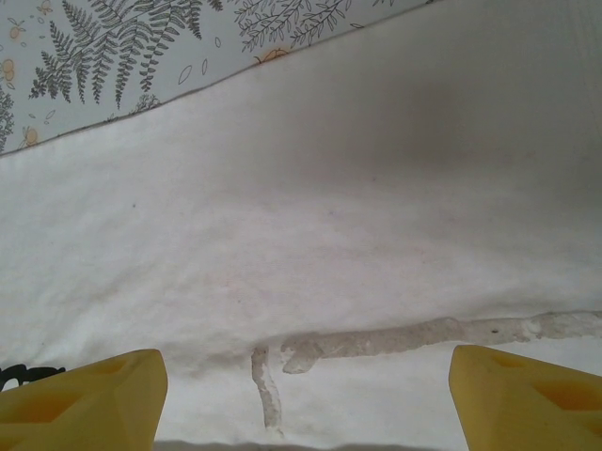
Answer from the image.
At what distance from the camera does the point at (467, 340) appear?
[A] 10.8 centimeters [B] 7.5 centimeters [C] 5.2 centimeters [D] 15.7 centimeters
D

At what distance from the camera does the point at (210, 102) appear?
[A] 35.8 centimeters [B] 6.6 centimeters [C] 20.4 centimeters [D] 11.6 centimeters
C

At what distance from the camera does the point at (206, 88) appear?
[A] 56.2 centimeters [B] 20.5 centimeters [C] 92.9 centimeters [D] 34.0 centimeters
B

At what distance from the camera does the point at (207, 372) appear?
[A] 19.9 centimeters [B] 13.6 centimeters
A

At what distance from the camera does the point at (301, 237) appear?
[A] 18.3 centimeters [B] 40.2 centimeters
A

At what distance from the camera does the point at (56, 225) appear?
[A] 24.0 centimeters [B] 49.6 centimeters
A

Is the point at (508, 210) at less than 30 centimeters from the camera?
[A] Yes [B] No
A

